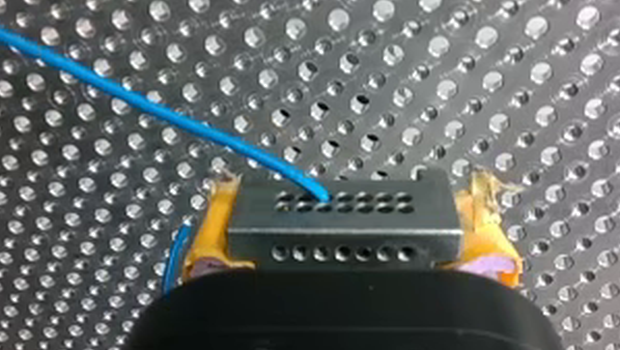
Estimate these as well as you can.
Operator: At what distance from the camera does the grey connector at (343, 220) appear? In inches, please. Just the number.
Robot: 4.6
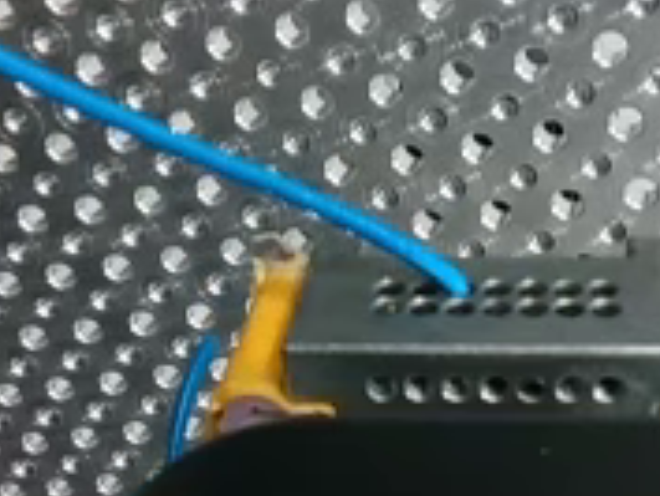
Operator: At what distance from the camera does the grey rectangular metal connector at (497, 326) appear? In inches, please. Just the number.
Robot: 4.6
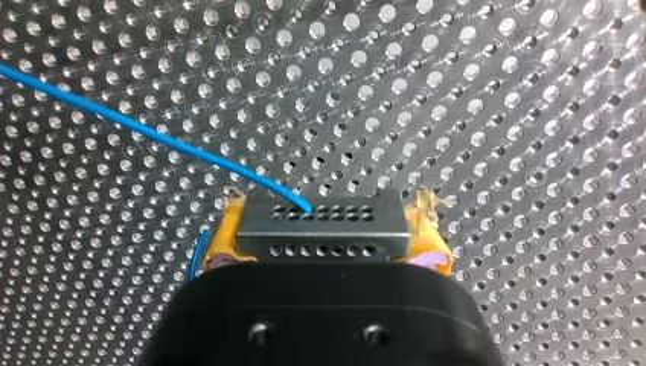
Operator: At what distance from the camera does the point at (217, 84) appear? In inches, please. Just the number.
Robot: 11.4
